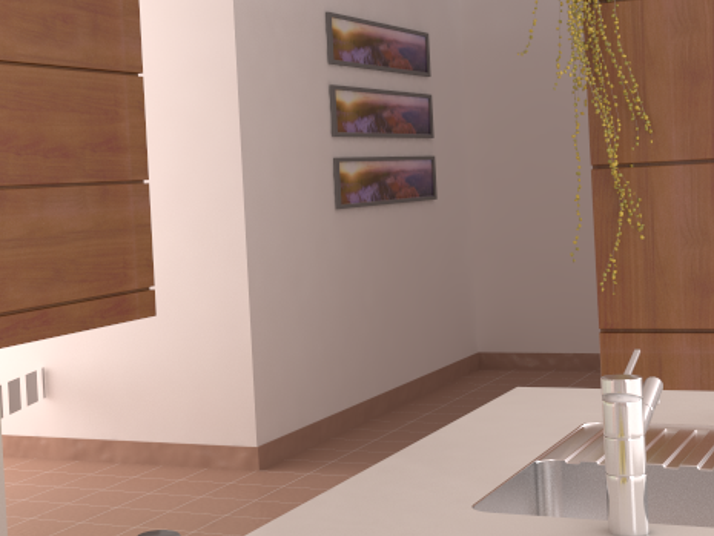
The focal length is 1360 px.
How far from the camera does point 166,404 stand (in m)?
5.91

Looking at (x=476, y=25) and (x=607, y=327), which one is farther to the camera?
(x=476, y=25)

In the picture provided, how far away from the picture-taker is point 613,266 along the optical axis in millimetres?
3380

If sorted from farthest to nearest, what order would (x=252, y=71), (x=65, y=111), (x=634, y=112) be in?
1. (x=252, y=71)
2. (x=65, y=111)
3. (x=634, y=112)

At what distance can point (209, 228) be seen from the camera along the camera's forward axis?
5.76m

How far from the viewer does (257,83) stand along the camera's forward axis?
5822mm

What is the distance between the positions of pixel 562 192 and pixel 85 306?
476cm

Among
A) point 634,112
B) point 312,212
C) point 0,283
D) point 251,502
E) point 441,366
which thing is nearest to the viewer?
point 634,112

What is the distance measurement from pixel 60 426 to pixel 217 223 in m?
1.25

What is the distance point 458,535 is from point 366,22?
5597mm

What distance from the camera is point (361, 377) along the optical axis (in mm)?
6811

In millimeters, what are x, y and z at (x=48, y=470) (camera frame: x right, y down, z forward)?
(-1349, 887, 5904)

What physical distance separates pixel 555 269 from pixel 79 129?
4.80 m

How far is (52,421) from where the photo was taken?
6.15 metres

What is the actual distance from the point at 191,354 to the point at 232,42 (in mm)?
1344

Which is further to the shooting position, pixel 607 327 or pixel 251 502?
pixel 251 502

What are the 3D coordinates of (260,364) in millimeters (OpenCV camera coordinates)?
(-413, 410, 5795)

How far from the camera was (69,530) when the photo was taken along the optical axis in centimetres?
485

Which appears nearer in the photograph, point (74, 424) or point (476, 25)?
point (74, 424)

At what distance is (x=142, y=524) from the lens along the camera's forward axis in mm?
4905

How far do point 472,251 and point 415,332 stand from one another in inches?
43.8

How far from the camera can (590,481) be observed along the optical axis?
1942mm

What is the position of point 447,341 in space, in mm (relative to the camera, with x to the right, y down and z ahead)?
(518, 424, 7995)
